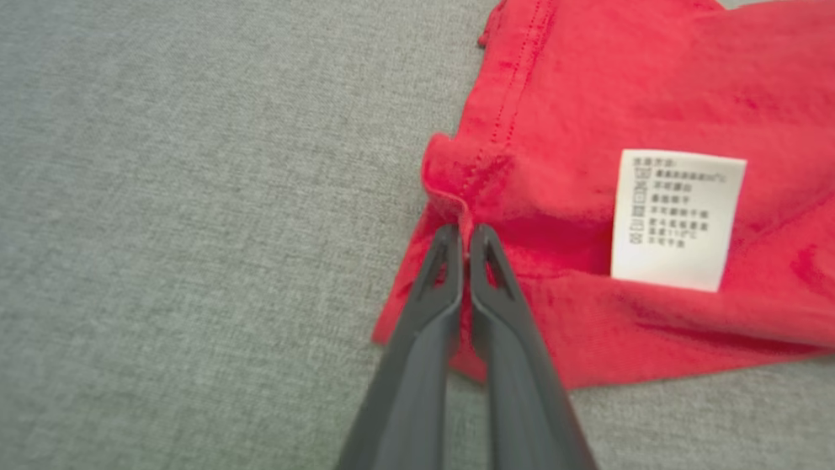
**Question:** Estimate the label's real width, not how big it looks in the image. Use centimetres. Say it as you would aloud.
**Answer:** three centimetres

